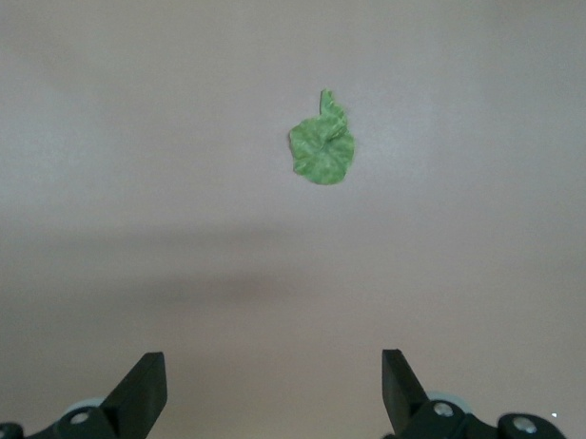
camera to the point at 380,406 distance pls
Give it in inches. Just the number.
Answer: 25.3
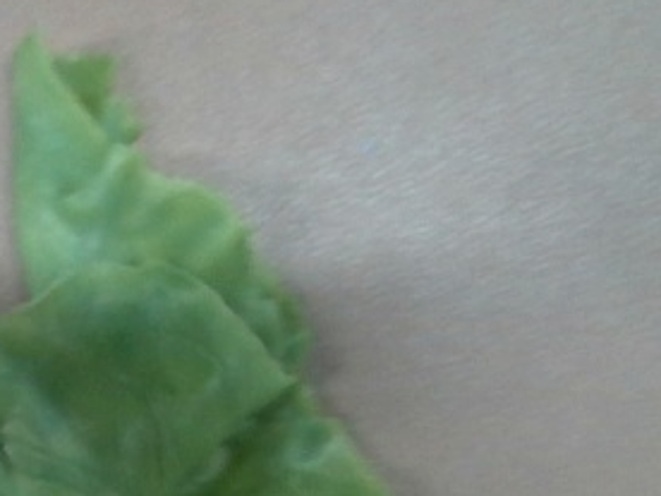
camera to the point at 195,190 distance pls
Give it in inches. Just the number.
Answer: 5.6
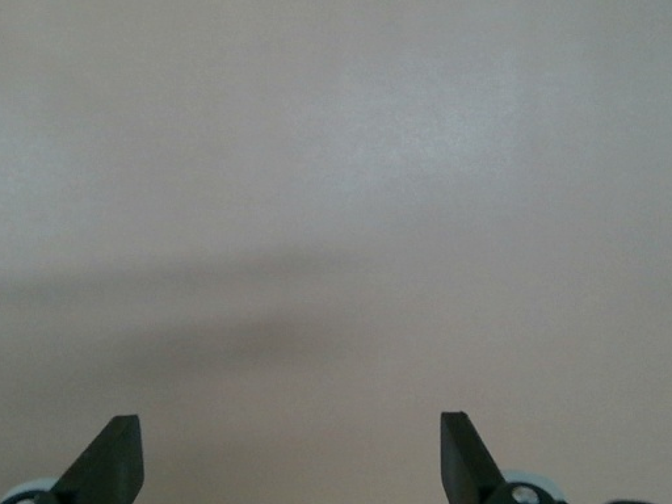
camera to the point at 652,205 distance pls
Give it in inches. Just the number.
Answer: 22.7
